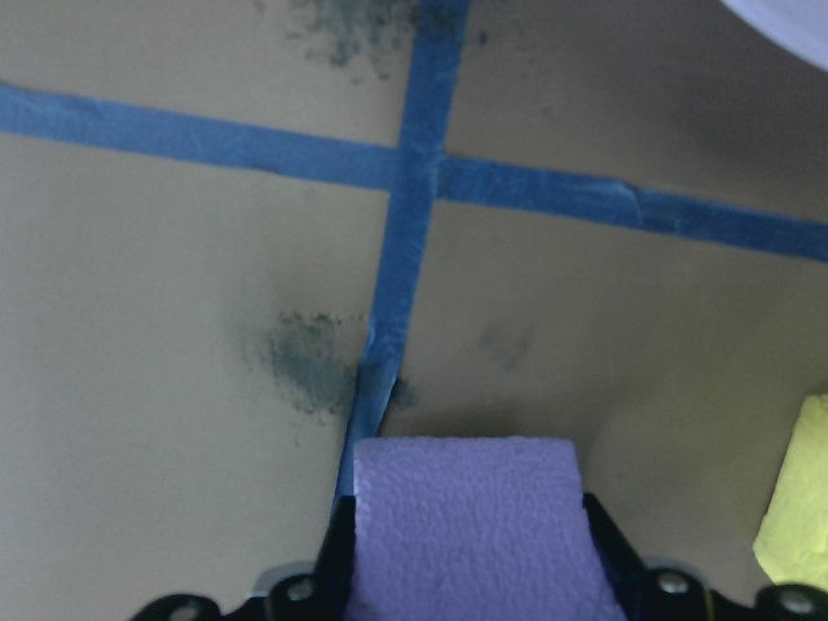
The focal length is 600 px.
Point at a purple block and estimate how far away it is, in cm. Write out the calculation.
Location: (472, 527)
Opposite edges: (356, 529), (588, 529)
Apparent size = 588 - 356 = 232 px
Real size ≈ 5.3 cm
Depth = focal length * real size / apparent size = 600 * 5.3 / 232 = 13.7 cm
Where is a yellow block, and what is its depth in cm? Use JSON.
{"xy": [792, 540], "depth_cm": 17.7}
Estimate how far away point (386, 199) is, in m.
0.14
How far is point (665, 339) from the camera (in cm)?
15.9
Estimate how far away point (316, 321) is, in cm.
15.0
